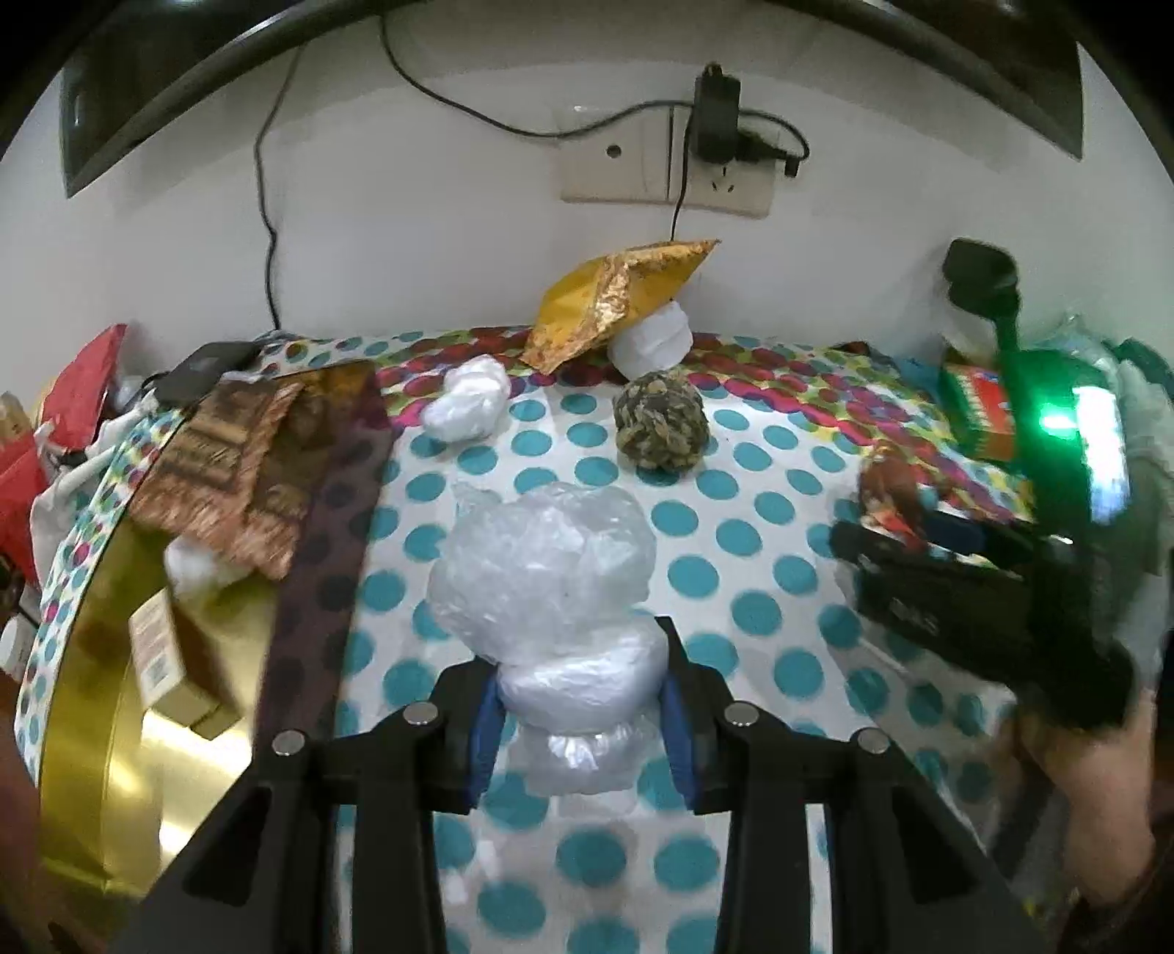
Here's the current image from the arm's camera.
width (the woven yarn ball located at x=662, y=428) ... 48 millimeters
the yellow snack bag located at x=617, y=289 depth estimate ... 241 millimeters
